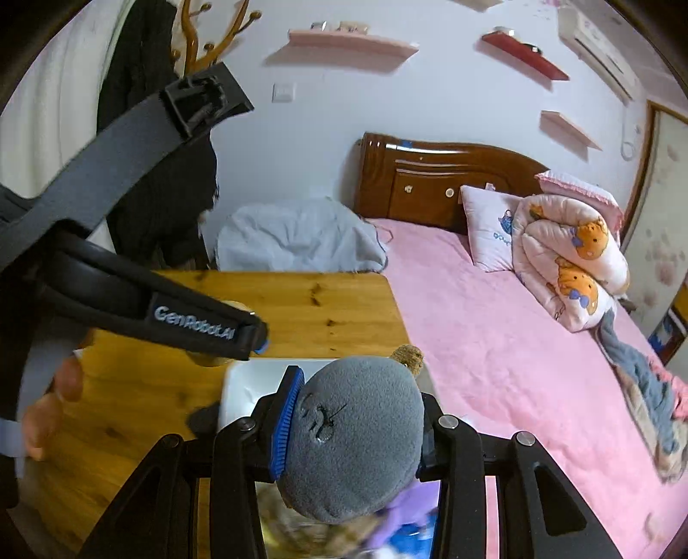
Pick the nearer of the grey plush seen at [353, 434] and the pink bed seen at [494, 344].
the grey plush
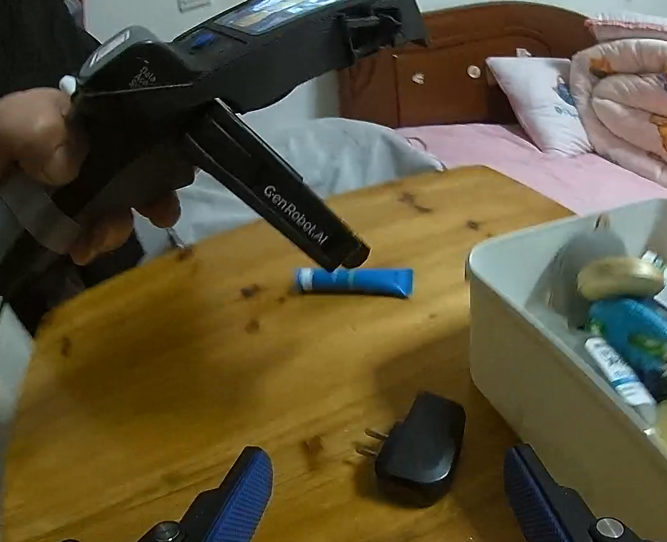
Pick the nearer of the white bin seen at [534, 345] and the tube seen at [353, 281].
the white bin
